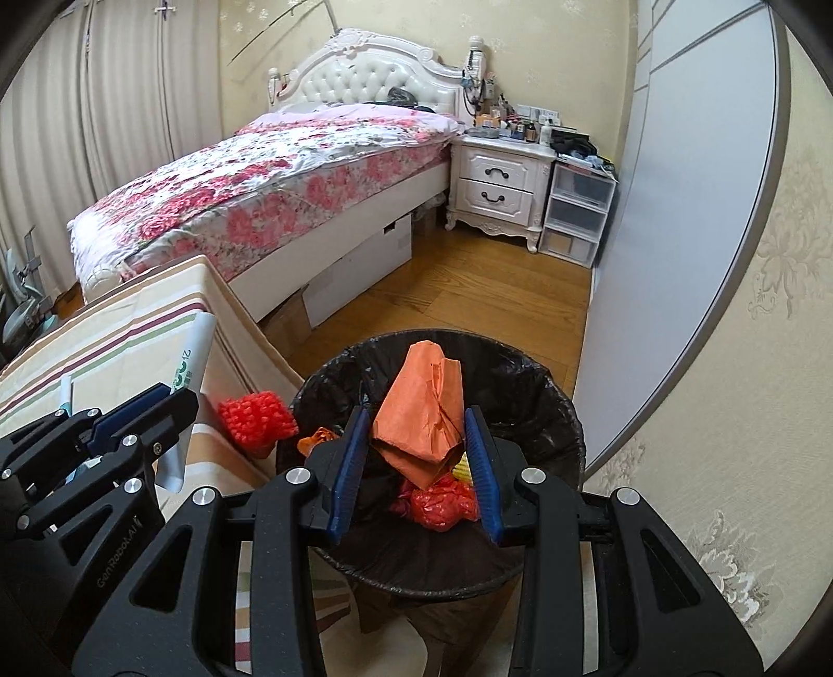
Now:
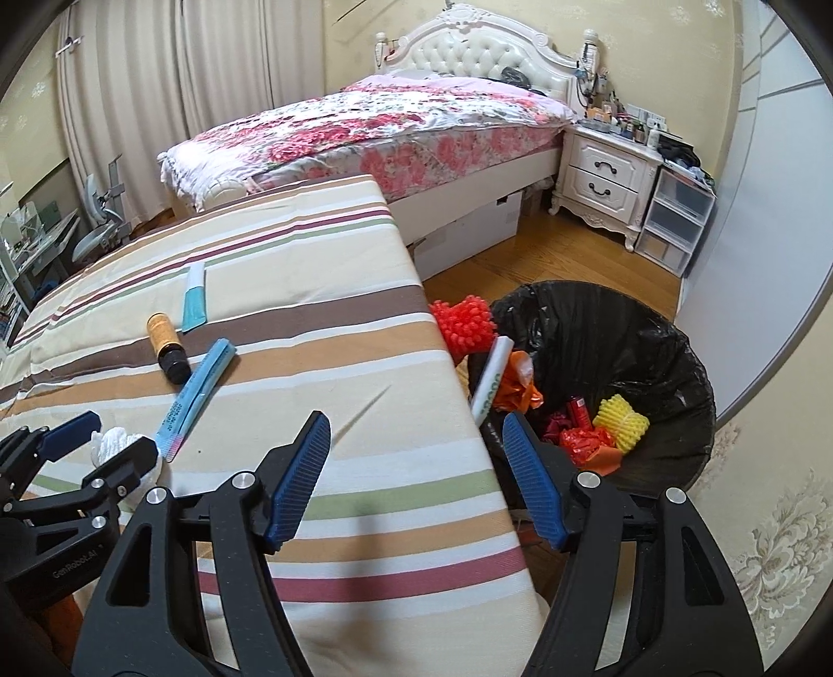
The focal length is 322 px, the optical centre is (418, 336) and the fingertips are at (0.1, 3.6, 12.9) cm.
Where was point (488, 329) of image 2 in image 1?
[271, 423]
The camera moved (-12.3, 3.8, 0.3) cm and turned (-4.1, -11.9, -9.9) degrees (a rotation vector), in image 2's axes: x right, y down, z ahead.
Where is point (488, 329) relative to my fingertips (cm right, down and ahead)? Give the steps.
In image 1: (271, 423)
Lens distortion: too large to triangulate
Depth: about 23.7 cm
Right of the camera = (x - centre x) * depth / focal length = (488 - 418) * 23.7 / 322 = 5.2 cm
Down from the camera = (y - centre y) * depth / focal length = (329 - 336) * 23.7 / 322 = -0.5 cm
From the fingertips = (right, down, depth) - fingertips = (5.2, -0.5, 23.7) - (0.1, 3.6, 12.9) = (5.1, -4.1, 10.8) cm
Between the fingers? no
